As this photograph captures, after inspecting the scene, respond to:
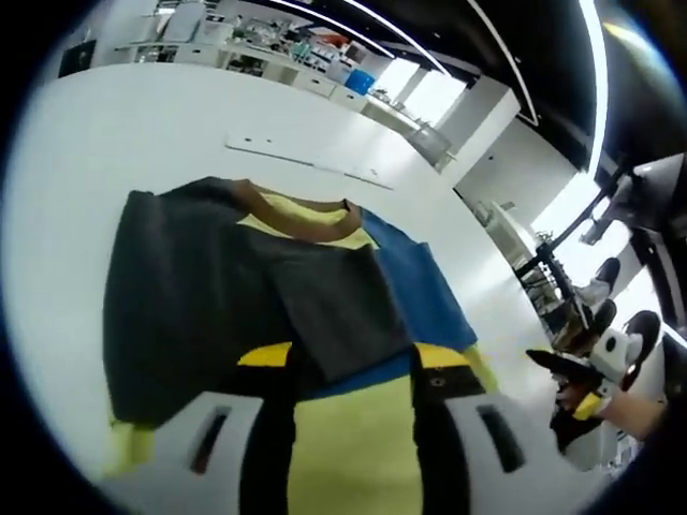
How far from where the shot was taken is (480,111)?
9.848 feet

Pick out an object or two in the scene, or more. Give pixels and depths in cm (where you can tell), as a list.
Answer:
- yellow sheet [354, 461]
- dark garment [205, 300]: 11.4 cm
- blue template [424, 295]: 23.5 cm

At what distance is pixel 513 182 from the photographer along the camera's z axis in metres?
3.572

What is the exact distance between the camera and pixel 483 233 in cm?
60.3

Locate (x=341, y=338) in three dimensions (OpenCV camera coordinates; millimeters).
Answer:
(-7, 63, 156)

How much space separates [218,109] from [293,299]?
365 millimetres

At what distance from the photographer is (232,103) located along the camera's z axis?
0.326 metres

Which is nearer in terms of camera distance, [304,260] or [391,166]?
[304,260]

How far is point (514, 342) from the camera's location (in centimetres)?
29.9

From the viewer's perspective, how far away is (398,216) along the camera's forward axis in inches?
13.28

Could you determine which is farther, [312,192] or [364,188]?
[364,188]

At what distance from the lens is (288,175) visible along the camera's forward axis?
0.840 feet

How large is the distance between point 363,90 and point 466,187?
3402 mm

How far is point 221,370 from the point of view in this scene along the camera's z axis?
0.314 feet

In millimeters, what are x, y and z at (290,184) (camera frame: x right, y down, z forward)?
(-71, -78, 247)

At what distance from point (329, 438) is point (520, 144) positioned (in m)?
5.331

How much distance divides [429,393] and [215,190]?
0.673 ft
